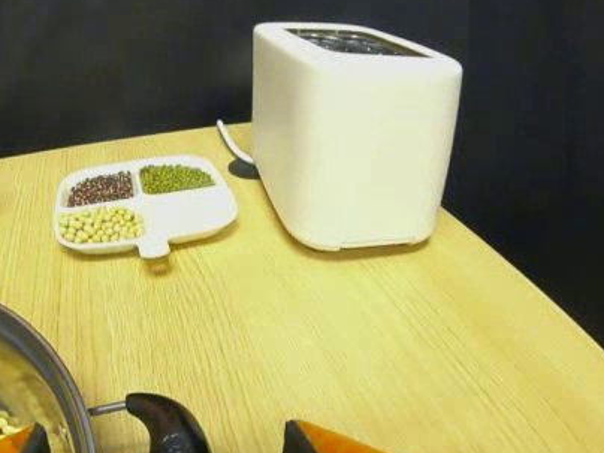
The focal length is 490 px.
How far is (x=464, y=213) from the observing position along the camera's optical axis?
89.1cm

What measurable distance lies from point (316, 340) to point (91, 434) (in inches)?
7.05

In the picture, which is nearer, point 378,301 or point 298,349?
point 298,349

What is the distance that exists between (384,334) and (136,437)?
168mm

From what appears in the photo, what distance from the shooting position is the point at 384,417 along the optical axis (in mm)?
245

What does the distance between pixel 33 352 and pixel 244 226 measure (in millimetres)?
252

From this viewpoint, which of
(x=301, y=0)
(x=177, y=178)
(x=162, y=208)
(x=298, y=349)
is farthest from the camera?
(x=301, y=0)

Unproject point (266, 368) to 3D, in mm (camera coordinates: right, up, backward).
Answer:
(-17, -94, -271)

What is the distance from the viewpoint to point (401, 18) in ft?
2.40

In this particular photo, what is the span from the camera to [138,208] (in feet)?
1.28

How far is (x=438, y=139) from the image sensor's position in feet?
1.09

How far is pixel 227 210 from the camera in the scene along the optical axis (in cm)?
40.1

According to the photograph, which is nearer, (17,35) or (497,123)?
(17,35)

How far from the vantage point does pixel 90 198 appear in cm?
41.5

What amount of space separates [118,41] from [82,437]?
1.999 feet

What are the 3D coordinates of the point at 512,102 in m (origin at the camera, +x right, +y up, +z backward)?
(0.374, 0.229, -0.741)

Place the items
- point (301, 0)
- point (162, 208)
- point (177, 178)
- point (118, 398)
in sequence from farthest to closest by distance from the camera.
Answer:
1. point (301, 0)
2. point (177, 178)
3. point (162, 208)
4. point (118, 398)

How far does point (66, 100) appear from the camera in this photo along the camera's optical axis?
1.951 feet

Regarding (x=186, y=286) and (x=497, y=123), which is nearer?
(x=186, y=286)

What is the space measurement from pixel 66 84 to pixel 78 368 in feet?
1.64

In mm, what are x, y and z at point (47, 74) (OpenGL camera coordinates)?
(-335, 243, -561)

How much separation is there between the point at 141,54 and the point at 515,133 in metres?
0.61

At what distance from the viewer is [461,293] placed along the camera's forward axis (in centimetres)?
34.5
